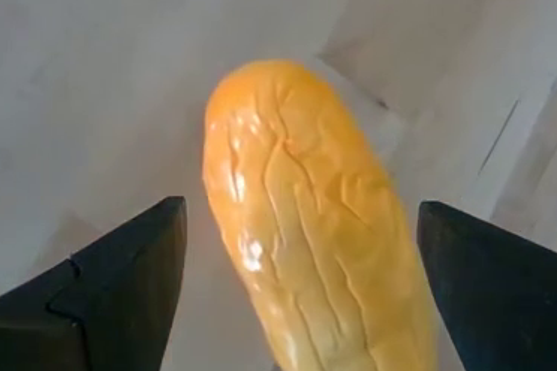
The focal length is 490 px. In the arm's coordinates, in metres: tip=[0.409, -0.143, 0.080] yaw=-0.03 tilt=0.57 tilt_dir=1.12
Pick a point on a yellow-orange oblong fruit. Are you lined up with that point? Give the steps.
Yellow-orange oblong fruit: at (304, 202)
Where the gripper would land: (289, 219)
Gap right in the image: about 0.003 m
Gap up in the image: about 0.004 m
Image right, in the arm's axes = (cos(yaw), sin(yaw)) = (cos(-0.03), sin(-0.03)) = (1.000, -0.030)
Image up, in the arm's axes = (-sin(yaw), cos(yaw)) = (0.030, 1.000)
Move = gap right * image right + gap up * image up = 0.003 * (1.000, -0.030) + 0.004 * (0.030, 1.000) = (0.003, 0.004) m
New position = tip + move = (0.409, -0.143) + (0.003, 0.004) = (0.412, -0.139) m
Length of the move = sqrt(0.003^2 + 0.004^2) = 0.005 m
Lined up (within 0.02 m)? 0.005 < 0.02, so yes
